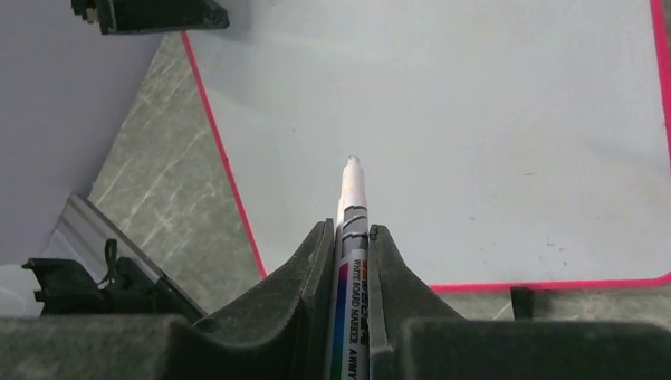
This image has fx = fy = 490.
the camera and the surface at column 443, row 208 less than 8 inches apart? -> no
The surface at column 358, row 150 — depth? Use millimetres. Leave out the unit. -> 384
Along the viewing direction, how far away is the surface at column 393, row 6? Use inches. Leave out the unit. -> 13.0
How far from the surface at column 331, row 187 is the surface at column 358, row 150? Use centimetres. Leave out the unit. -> 4.3
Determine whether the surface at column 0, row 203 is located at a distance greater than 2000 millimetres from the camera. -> no
